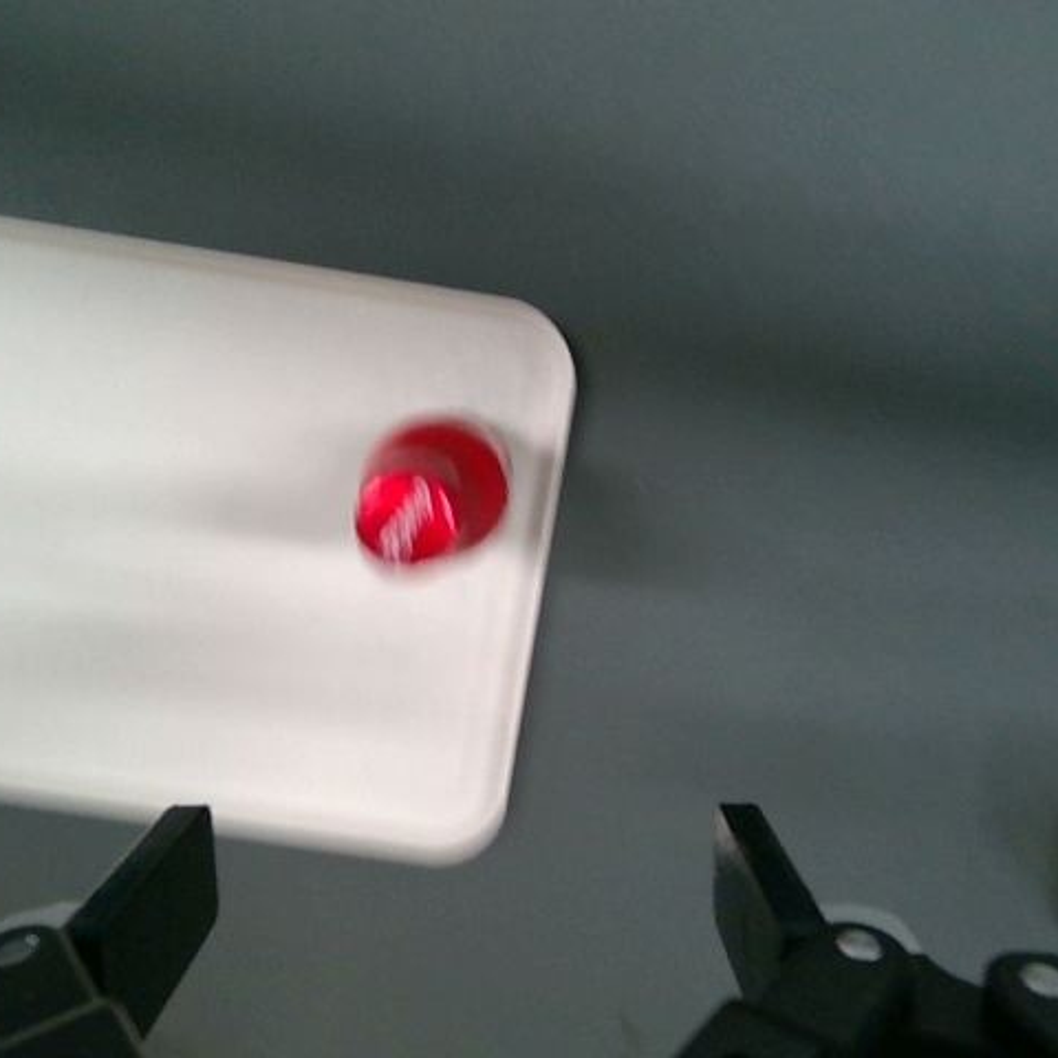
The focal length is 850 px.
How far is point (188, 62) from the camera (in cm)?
37.2
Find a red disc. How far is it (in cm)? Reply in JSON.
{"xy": [430, 492], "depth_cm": 28.8}
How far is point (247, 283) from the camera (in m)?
0.39
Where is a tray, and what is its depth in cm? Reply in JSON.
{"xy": [58, 532], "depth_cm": 40.0}
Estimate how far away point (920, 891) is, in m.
0.44
